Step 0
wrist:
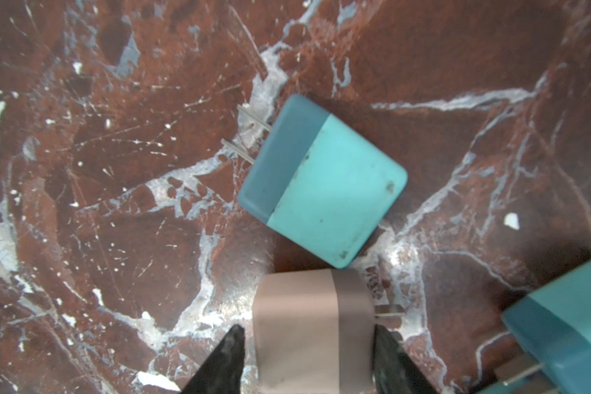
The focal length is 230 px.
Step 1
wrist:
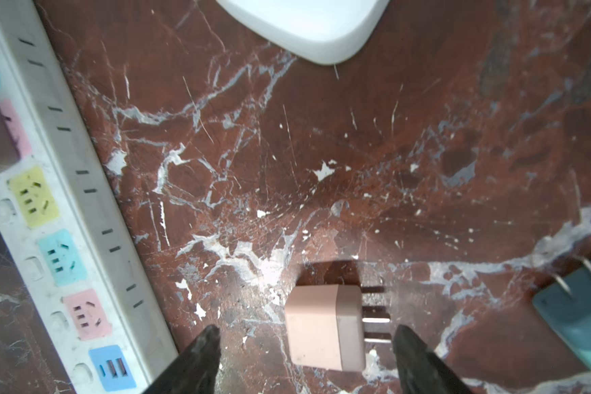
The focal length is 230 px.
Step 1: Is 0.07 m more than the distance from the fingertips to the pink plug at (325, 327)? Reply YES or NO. YES.
